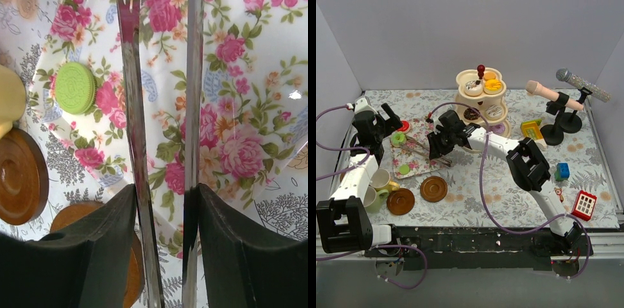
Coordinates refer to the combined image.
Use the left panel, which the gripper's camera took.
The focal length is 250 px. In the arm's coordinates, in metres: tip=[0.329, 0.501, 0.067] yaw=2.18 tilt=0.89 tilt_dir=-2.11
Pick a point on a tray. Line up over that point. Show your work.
Tray: pixel (245, 96)
Going straight down, the gripper lands at: (193, 178)
Error right in the picture ≈ 0.038 m
Error up in the picture ≈ 0.056 m
Picture right, in the arm's axes = (cos(yaw), sin(yaw)) = (cos(2.18), sin(2.18)) = (-0.572, 0.820)
Picture up, in the arm's axes = (-sin(yaw), cos(yaw)) = (-0.820, -0.572)
Move = error right * picture right + error up * picture up = 0.038 * (-0.572, 0.820) + 0.056 * (-0.820, -0.572) = (-0.068, -0.001) m
New position = tip + move = (0.329, 0.501) + (-0.068, -0.001) = (0.261, 0.500) m
Length of the move = sqrt((-0.068)^2 + (-0.001)^2) = 0.068 m
Lined up to begin with (within 0.02 m)? 0.068 >= 0.02, so no
